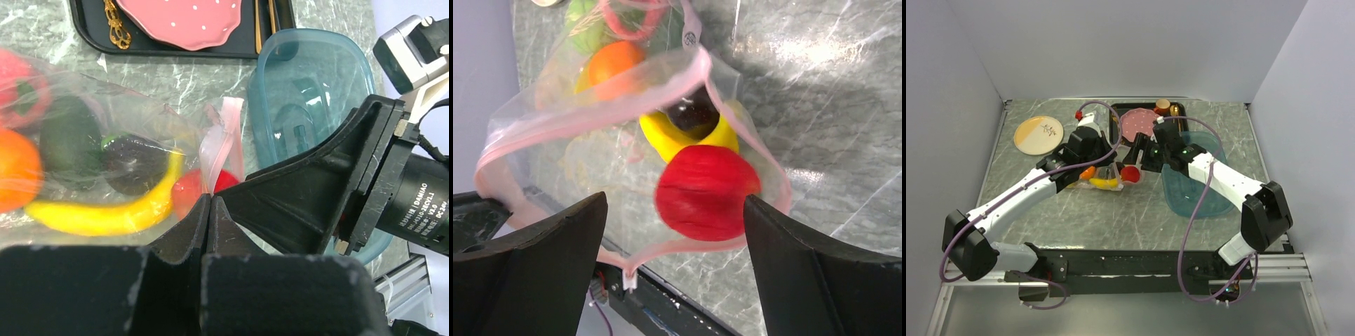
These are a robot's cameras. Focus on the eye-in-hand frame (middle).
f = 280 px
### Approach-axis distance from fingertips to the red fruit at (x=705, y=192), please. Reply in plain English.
Ignoring sideways offset, the red fruit at (x=705, y=192) is ahead of the fingertips along the tool axis by 0.4in.

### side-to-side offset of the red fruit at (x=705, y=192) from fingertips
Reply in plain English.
Compared with the fingertips, the red fruit at (x=705, y=192) sits off to the side by 0.7in to the right.

